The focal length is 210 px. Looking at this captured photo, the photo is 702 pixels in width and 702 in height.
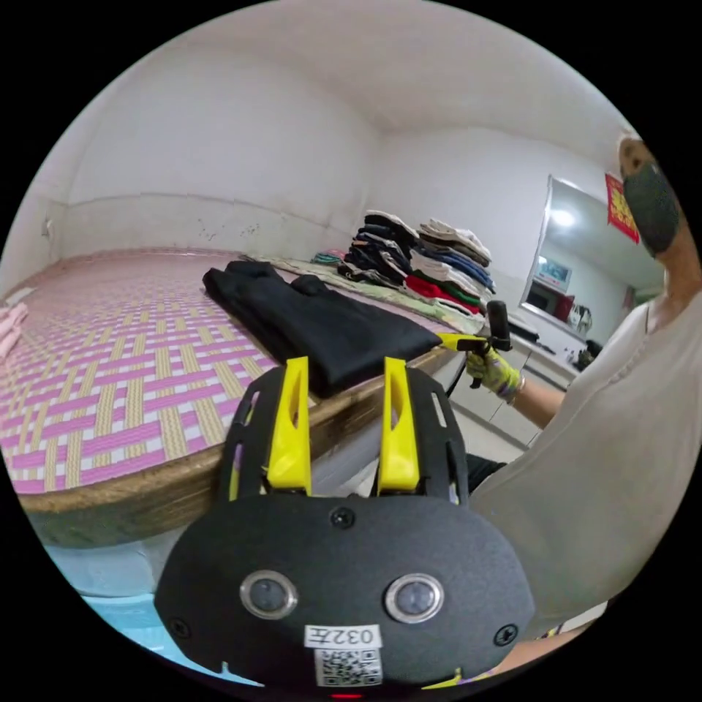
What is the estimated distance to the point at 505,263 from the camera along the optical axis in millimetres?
1391

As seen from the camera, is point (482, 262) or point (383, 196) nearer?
point (482, 262)

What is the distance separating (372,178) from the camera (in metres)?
1.855

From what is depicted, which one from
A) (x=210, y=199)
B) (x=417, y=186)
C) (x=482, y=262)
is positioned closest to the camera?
(x=482, y=262)

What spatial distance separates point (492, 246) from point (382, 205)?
1266 mm

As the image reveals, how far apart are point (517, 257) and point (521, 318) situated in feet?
1.936

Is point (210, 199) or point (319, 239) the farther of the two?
point (319, 239)

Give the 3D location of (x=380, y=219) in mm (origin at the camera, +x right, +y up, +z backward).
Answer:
(159, 775, -991)

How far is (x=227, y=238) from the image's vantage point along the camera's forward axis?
4.703ft

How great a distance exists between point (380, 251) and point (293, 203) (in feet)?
4.249

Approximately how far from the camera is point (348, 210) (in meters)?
1.954

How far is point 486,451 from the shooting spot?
1.175 m

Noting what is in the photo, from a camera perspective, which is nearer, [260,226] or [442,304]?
[442,304]

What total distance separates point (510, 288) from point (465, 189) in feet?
3.433

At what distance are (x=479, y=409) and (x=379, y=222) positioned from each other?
1539 mm

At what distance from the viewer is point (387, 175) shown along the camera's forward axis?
1.767 meters

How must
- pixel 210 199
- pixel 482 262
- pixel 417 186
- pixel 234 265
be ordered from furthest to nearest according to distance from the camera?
pixel 417 186 → pixel 210 199 → pixel 482 262 → pixel 234 265

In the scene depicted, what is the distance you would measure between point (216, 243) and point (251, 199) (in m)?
0.496

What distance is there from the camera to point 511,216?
1226mm

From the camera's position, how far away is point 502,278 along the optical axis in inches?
56.48

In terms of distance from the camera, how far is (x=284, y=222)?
165.5 cm

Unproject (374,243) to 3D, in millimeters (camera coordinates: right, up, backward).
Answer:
(121, 615, -1001)

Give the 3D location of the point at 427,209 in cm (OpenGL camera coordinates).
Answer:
(75.5, 148.7, -166.7)
